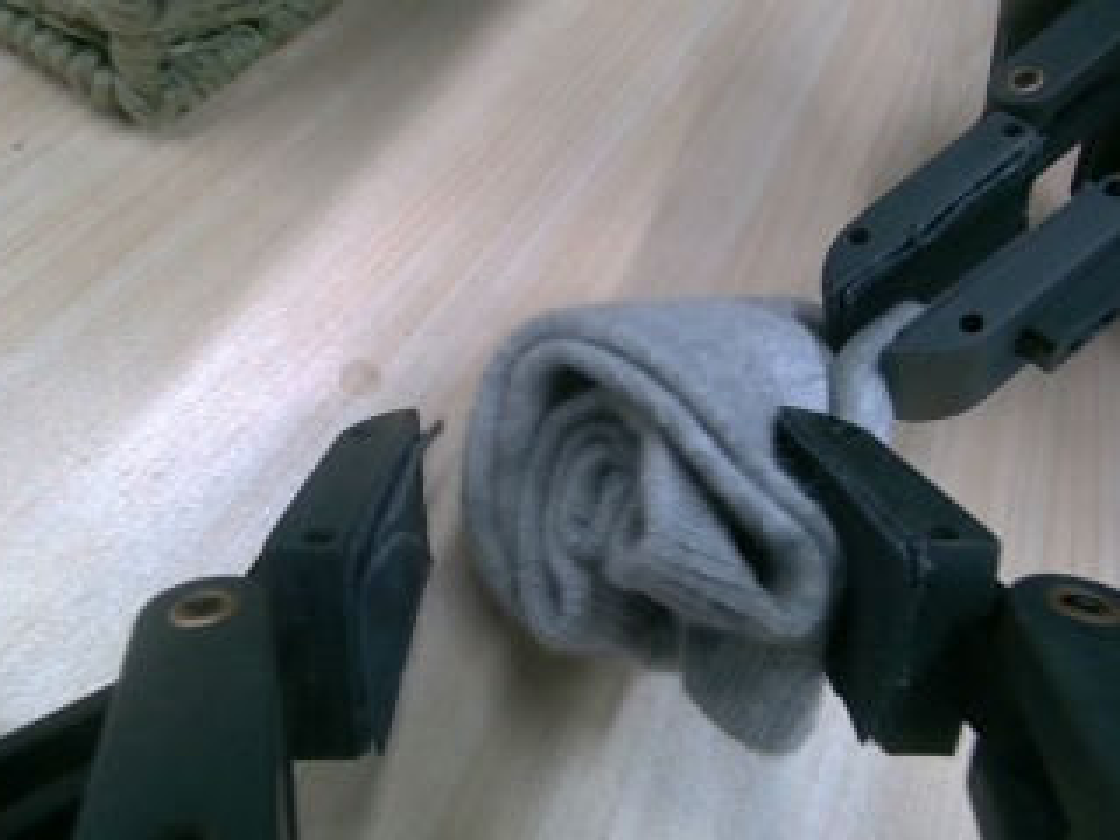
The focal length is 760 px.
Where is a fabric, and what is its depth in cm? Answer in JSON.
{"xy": [656, 554], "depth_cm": 7.5}
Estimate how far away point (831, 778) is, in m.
0.115
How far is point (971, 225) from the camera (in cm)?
11.6
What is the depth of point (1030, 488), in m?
0.160
